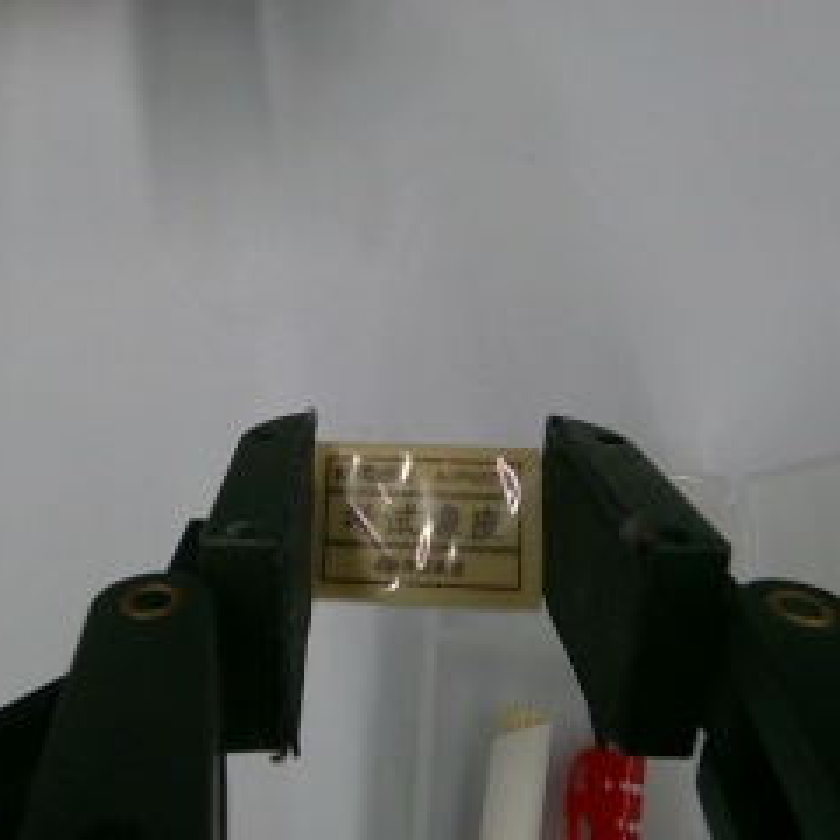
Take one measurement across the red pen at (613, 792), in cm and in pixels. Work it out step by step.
Physical span ≈ 1.7 cm
Endpoints: (565, 792), (642, 792)
Span in pixels = 642 − 565 = 77 px
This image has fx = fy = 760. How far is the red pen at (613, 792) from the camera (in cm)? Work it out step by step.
Distance = focal length × physical span ÷ span in pixels = 760 × 1.7 ÷ 77 = 16.8 cm
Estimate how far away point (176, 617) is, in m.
0.066
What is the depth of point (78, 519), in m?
0.195
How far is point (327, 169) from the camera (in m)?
0.234
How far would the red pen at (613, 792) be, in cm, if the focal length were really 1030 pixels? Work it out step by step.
Distance = focal length × physical span ÷ span in pixels = 1030 × 1.7 ÷ 77 = 22.7 cm
